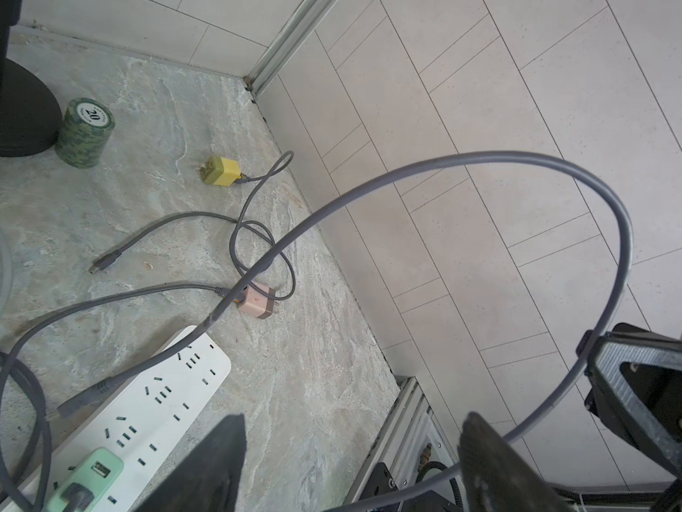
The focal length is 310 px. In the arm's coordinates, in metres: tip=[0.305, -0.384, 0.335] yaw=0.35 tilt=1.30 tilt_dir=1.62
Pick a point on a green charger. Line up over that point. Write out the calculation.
Green charger: pixel (94, 474)
Going straight down, the gripper lands at: (86, 486)
Gap right in the picture ≈ 0.002 m
Gap up in the picture ≈ 0.008 m
Picture right, in the arm's axes = (cos(yaw), sin(yaw)) = (cos(0.35), sin(0.35)) = (0.939, 0.343)
Picture up, in the arm's axes = (-sin(yaw), cos(yaw)) = (-0.343, 0.939)
Move = gap right × picture right + gap up × picture up = 0.002 × (0.939, 0.343) + 0.008 × (-0.343, 0.939) = (-0.001, 0.008) m
New position = tip + move = (0.305, -0.384) + (-0.001, 0.008) = (0.304, -0.376) m
Distance to move = √((-0.001)² + 0.008²) = 0.008 m
Already lined up (within 0.02 m)? 0.008 < 0.02, so yes
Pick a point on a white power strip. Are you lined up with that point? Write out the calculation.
White power strip: pixel (140, 422)
Going straight down, the gripper lands at: (86, 486)
Gap right in the picture ≈ 0.023 m
Gap up in the picture ≈ 0.047 m
Picture right, in the arm's axes = (cos(yaw), sin(yaw)) = (cos(0.35), sin(0.35)) = (0.939, 0.343)
Picture up, in the arm's axes = (-sin(yaw), cos(yaw)) = (-0.343, 0.939)
Move = gap right × picture right + gap up × picture up = 0.023 × (0.939, 0.343) + 0.047 × (-0.343, 0.939) = (0.005, 0.052) m
New position = tip + move = (0.305, -0.384) + (0.005, 0.052) = (0.310, -0.332) m
Distance to move = √(0.005² + 0.052²) = 0.052 m
Lined up (within 0.02 m)? 0.052 ≥ 0.02, so no
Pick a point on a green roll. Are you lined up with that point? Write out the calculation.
Green roll: pixel (88, 124)
Going straight down, the gripper lands at: (86, 486)
Gap right in the picture ≈ -0.138 m
Gap up in the picture ≈ 0.273 m
Picture right, in the arm's axes = (cos(yaw), sin(yaw)) = (cos(0.35), sin(0.35)) = (0.939, 0.343)
Picture up, in the arm's axes = (-sin(yaw), cos(yaw)) = (-0.343, 0.939)
Move = gap right × picture right + gap up × picture up = -0.138 × (0.939, 0.343) + 0.273 × (-0.343, 0.939) = (-0.223, 0.209) m
New position = tip + move = (0.305, -0.384) + (-0.223, 0.209) = (0.082, -0.175) m
Distance to move = √((-0.223)² + 0.209²) = 0.306 m
Lined up (within 0.02 m)? 0.306 ≥ 0.02, so no
